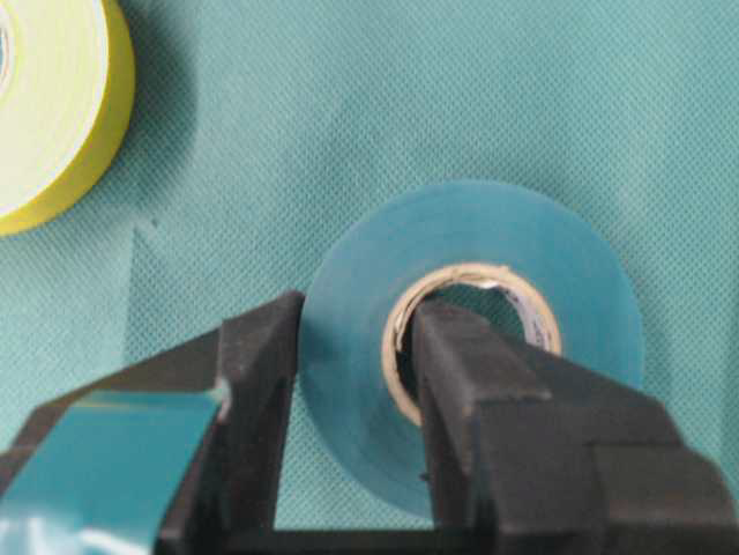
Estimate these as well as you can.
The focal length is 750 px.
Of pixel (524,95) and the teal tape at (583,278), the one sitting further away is pixel (524,95).
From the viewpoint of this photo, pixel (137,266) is 0.171 metres away.
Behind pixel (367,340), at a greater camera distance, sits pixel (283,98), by 0.026 metres.
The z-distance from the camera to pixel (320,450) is 0.173 metres.
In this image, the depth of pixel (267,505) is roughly 0.128 metres.
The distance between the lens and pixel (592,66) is 0.173 metres.
